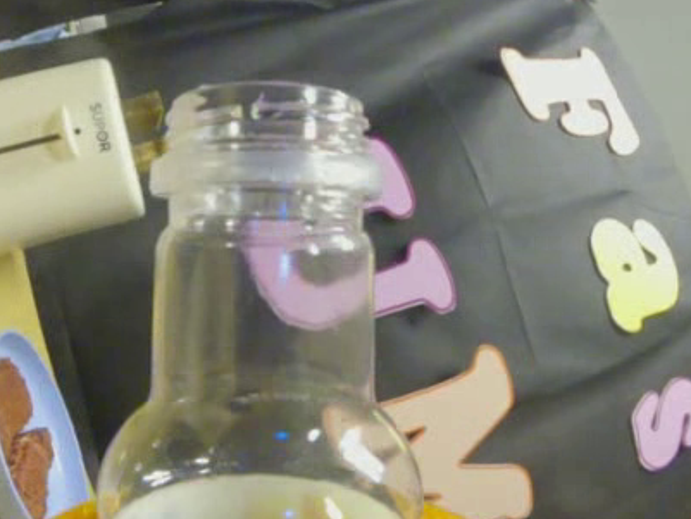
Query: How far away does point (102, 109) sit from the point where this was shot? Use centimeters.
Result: 40.9 cm.
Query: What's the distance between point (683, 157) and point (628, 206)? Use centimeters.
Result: Roughly 50.8 cm in a straight line.
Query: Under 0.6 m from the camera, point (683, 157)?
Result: No.
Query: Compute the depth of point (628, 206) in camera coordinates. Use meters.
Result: Close to 1.313 m.
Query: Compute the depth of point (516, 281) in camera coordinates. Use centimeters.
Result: Point (516, 281) sits about 110.9 cm away.
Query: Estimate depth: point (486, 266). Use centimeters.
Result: About 109.8 cm.
